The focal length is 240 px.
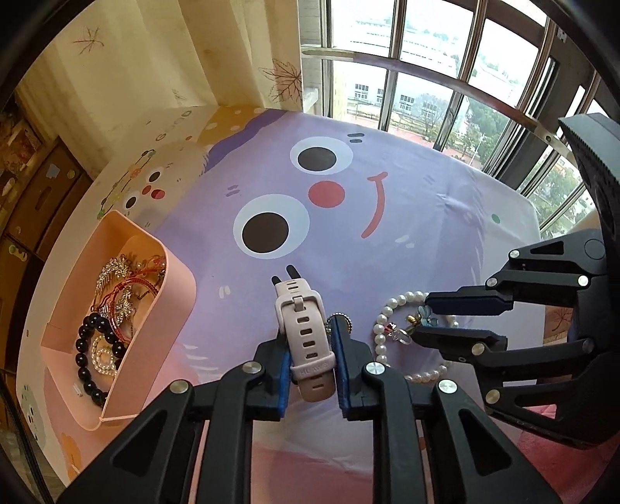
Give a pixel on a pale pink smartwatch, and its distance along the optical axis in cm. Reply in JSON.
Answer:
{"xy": [304, 325], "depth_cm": 10.0}

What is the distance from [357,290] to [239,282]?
3.66 inches

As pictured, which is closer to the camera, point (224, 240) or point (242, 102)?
point (224, 240)

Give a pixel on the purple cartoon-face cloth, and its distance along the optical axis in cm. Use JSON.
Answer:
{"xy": [348, 232], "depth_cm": 19.9}

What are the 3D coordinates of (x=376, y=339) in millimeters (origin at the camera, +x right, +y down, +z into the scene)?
(49, 55, 160)

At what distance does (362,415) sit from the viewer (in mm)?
68

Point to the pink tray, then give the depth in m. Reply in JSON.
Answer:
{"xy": [171, 318], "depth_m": 0.152}

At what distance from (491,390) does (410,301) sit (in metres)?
0.104

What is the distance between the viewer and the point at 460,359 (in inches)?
4.05

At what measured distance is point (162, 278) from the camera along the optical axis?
0.183 metres

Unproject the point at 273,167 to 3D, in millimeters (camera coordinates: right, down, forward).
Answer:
(-37, -100, 236)

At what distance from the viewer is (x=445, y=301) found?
134 millimetres

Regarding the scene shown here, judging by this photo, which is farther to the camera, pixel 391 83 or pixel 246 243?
pixel 391 83

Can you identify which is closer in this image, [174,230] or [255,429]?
[255,429]

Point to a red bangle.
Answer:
[132,287]

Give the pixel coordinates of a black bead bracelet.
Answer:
[83, 347]

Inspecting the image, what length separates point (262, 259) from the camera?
0.630ft

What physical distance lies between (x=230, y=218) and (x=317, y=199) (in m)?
0.082

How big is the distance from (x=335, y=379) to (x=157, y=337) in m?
0.132

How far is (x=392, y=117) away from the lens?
37.6cm

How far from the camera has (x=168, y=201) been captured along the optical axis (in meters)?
0.227

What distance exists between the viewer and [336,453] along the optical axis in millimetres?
128
